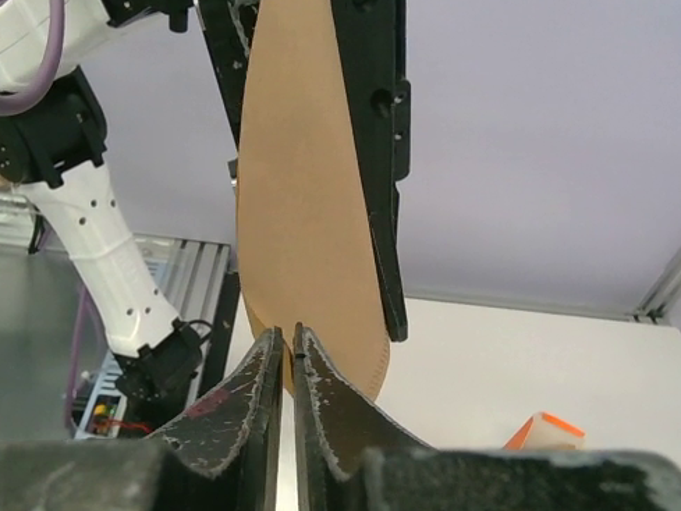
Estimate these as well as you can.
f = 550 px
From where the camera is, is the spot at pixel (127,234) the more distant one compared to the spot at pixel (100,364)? nope
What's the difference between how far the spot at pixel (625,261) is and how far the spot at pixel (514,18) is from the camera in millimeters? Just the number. 251
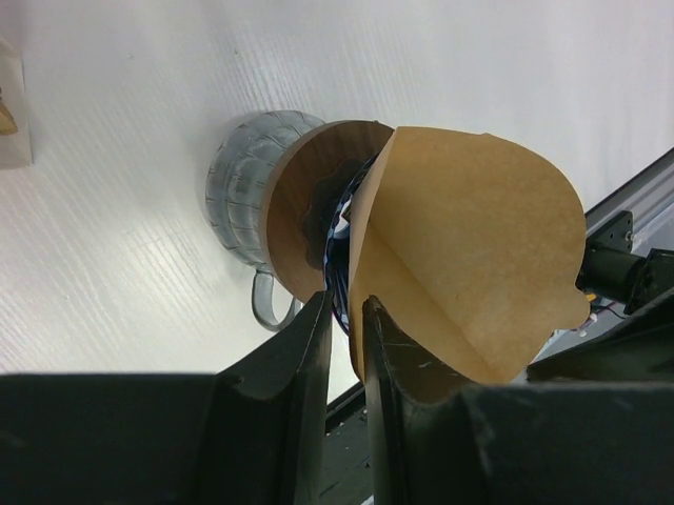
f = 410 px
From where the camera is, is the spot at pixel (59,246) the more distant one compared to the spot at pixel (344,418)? nope
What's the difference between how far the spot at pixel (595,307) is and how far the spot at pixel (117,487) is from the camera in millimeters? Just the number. 556
